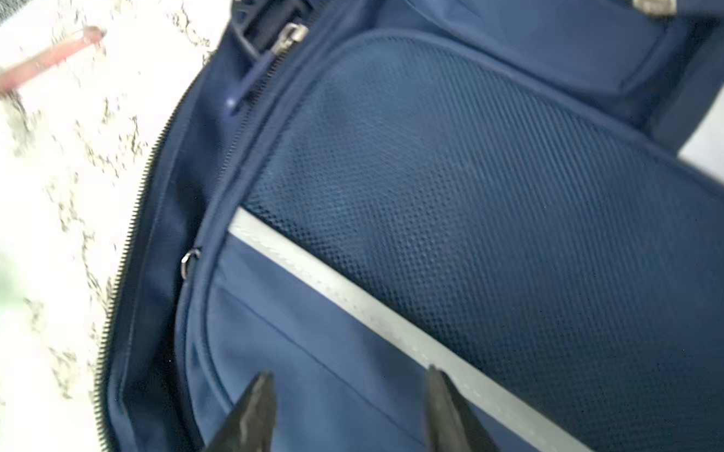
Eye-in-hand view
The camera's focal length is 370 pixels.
Measure the straight-line distance from the spot at [548, 440] to the spot at [404, 40]. Use millimeters. Leave out the unit.
136
I'd like the distance from the camera to the spot at [295, 350]. Use millimeters. Leave out the unit.
135
Verify: the spot at [161, 8] has smaller depth from the camera than the spot at [404, 40]. Write 1 for yes and 0 for no.
0
what depth is the spot at [548, 440] at
Use millimeters. Leave out the unit.
121
For this image, determine the depth of the spot at [502, 187]. Use millimeters. Leave out the unit.
129
Tell me how far into the scene the spot at [519, 275] sits, measured from the camera. Use millimeters. Leave out the unit.
126
the depth at the spot at [464, 166]? Use millimeters. Leave out the unit.
131
